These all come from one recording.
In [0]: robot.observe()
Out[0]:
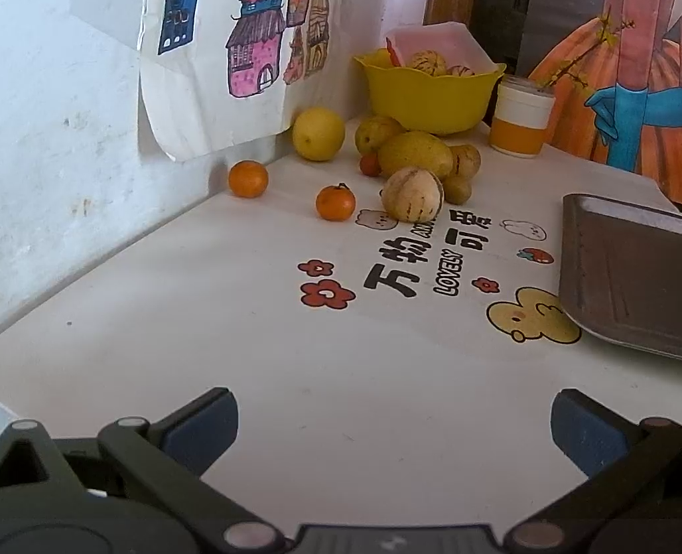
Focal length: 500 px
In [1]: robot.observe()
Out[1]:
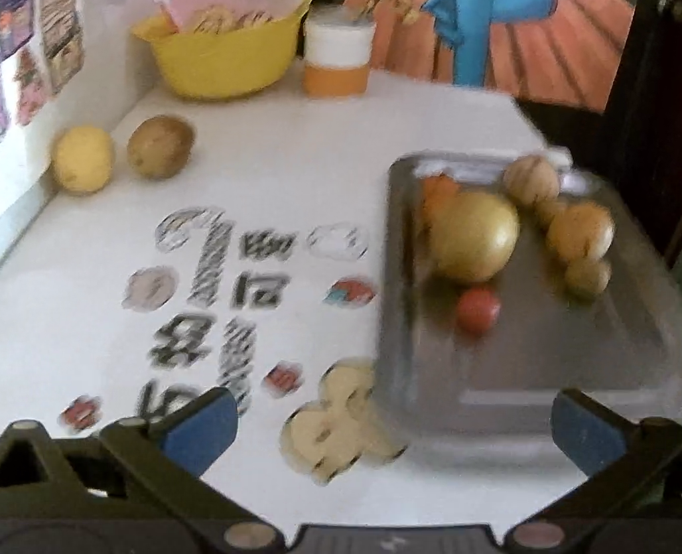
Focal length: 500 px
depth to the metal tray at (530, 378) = 251mm
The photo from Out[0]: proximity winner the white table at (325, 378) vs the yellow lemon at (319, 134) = the white table
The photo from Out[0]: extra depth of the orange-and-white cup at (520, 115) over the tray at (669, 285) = 271mm
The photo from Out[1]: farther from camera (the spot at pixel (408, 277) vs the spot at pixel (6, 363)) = the spot at pixel (408, 277)
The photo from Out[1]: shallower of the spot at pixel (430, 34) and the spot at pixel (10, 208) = the spot at pixel (10, 208)
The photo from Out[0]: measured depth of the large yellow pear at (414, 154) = 430mm
